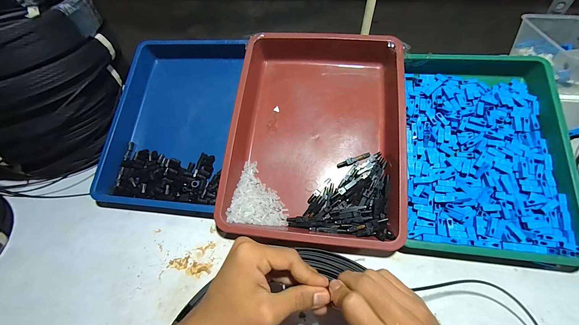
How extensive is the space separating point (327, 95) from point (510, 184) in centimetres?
30.9

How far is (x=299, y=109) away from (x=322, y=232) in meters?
0.220

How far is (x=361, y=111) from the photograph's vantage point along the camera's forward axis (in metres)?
0.448

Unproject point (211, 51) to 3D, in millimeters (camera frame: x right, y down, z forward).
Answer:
(-149, -211, 483)

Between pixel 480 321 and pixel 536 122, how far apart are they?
1.016 ft

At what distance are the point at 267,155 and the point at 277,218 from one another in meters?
0.110

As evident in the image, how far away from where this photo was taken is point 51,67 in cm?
37.7

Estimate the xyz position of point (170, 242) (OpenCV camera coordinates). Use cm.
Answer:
(-18.1, 12.1, 38.7)

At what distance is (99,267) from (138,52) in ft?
1.262

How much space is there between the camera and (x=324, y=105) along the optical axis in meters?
0.460

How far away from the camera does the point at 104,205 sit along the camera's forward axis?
438 mm

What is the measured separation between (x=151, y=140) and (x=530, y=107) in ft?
2.102

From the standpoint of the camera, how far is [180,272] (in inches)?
13.99

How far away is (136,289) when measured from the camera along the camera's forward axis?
34.2cm

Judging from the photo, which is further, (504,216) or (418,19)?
(418,19)

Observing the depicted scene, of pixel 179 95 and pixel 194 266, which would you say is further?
pixel 179 95

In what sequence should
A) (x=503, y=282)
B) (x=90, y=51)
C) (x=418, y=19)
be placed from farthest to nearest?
(x=418, y=19)
(x=90, y=51)
(x=503, y=282)

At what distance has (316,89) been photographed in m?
0.471

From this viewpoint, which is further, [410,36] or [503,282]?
[410,36]

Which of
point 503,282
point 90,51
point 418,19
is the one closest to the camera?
point 503,282

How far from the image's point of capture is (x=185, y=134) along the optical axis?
46.7 centimetres

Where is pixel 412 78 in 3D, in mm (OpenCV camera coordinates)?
(219, -150, 453)

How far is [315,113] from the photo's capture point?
0.455 meters
